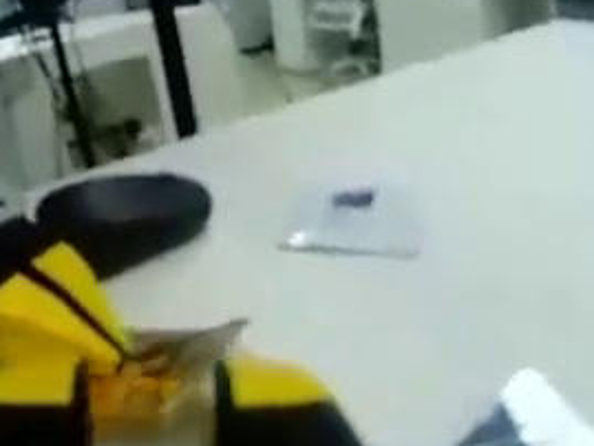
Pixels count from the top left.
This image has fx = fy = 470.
Camera-to-sachet at pixel (155, 365) range? Answer in cm. A rough figure will do.
Answer: ~14 centimeters
Please tell me the depth of point (288, 80) as seen from the camera. Answer in cm. A rough figure will do.
Answer: ~349 centimeters
Say which is nearer to the lens: point (5, 385) or point (316, 215).
Answer: Point (5, 385)
Need the closer of point (308, 32) and point (427, 71) to the camera.
Answer: Point (427, 71)
closest to cam between point (310, 131) and point (319, 241)?
Answer: Point (319, 241)
